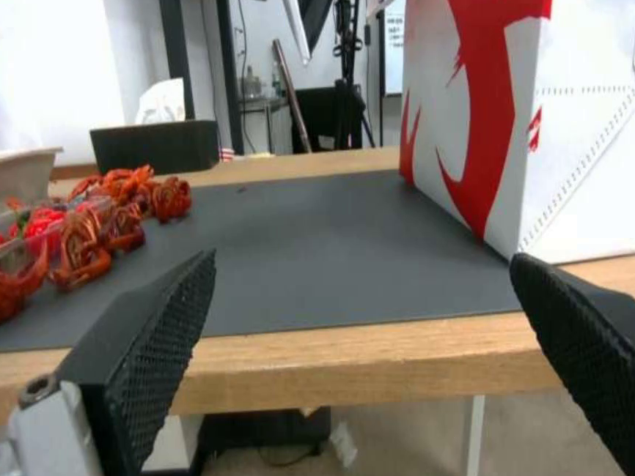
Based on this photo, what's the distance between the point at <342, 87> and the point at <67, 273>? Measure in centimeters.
195.5cm
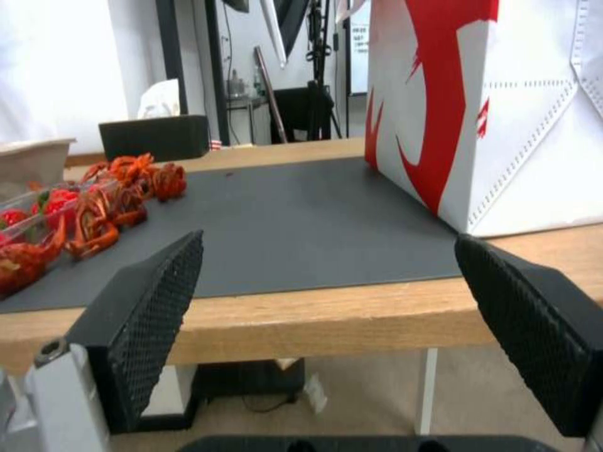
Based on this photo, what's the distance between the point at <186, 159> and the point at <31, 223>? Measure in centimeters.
47.3cm
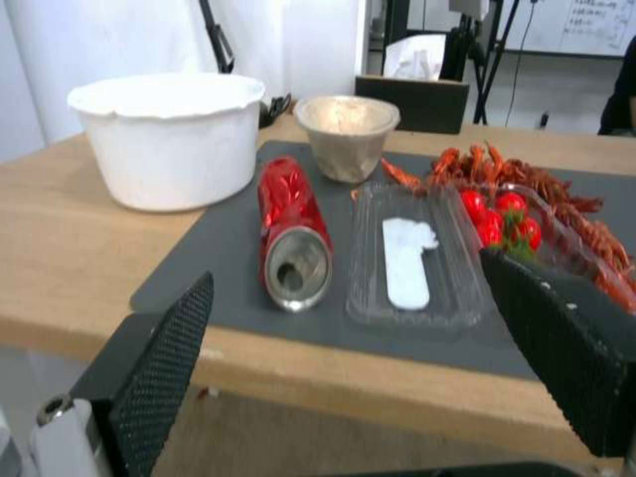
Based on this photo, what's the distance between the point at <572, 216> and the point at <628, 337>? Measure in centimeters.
33.6cm
